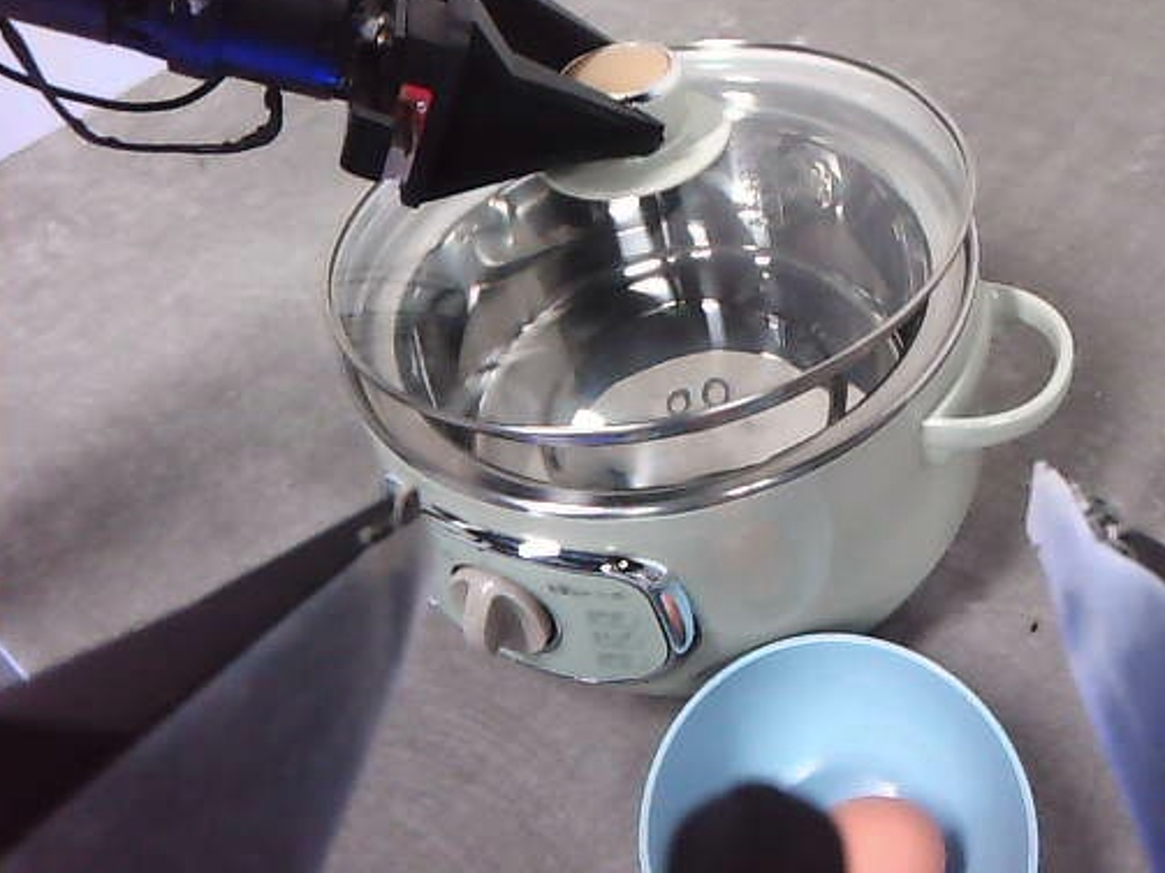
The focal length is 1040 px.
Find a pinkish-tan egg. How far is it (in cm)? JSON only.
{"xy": [888, 837], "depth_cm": 34.6}
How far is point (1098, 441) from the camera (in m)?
0.475
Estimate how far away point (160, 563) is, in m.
0.489
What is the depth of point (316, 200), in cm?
68.6
